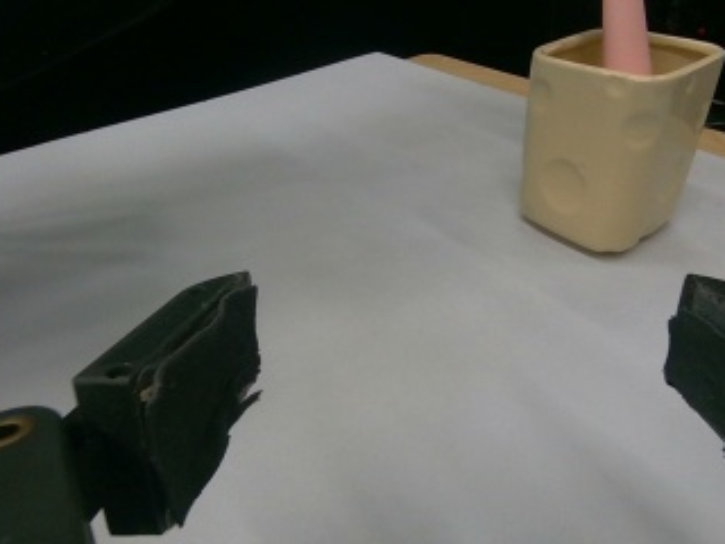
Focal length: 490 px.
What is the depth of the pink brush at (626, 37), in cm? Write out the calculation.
Physical size ≈ 2.3 cm
Opposite edges: (603, 37), (646, 37)
Size in pixels = 646 - 603 = 43 px
Distance from the camera = focal length × physical size / size in pixels = 490 × 2.3 / 43 = 26.2 cm
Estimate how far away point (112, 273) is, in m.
0.32
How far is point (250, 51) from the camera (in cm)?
69.5
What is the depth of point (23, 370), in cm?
25.5
